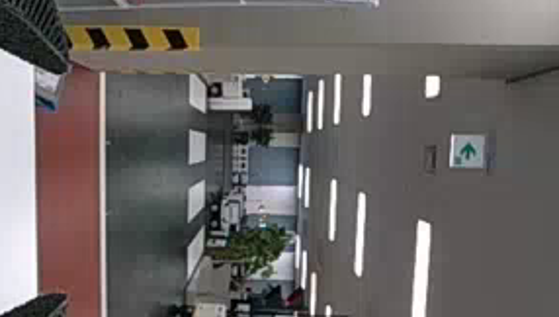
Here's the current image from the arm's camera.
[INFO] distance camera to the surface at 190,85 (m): 6.699
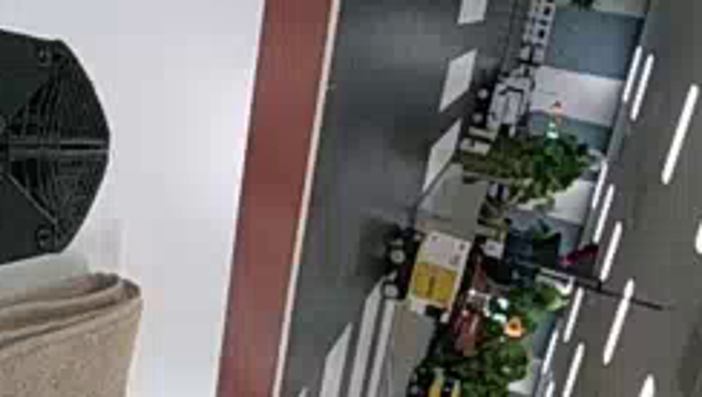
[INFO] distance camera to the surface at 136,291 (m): 0.366
